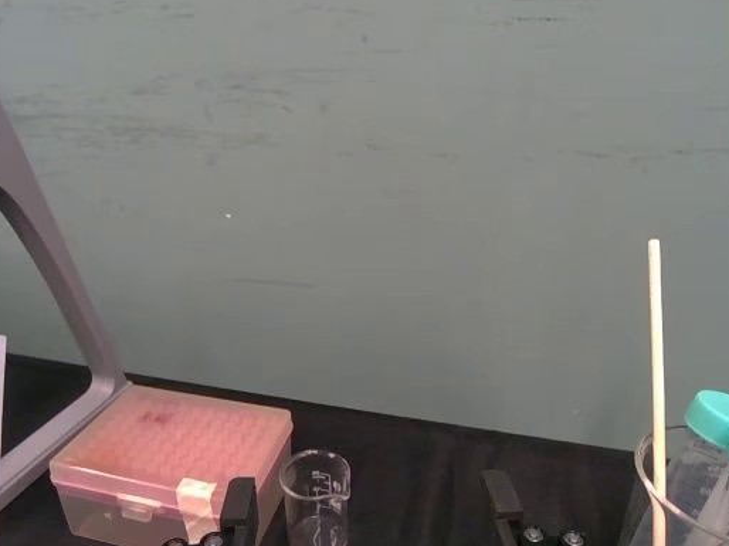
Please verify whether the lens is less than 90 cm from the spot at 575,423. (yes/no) yes
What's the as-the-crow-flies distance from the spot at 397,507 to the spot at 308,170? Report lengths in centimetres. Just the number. 42.5
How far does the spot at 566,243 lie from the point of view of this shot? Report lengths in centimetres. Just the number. 62.9
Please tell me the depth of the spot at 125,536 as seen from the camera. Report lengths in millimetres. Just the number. 300
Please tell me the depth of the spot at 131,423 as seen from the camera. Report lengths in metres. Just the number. 0.331
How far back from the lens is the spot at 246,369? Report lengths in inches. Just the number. 31.1
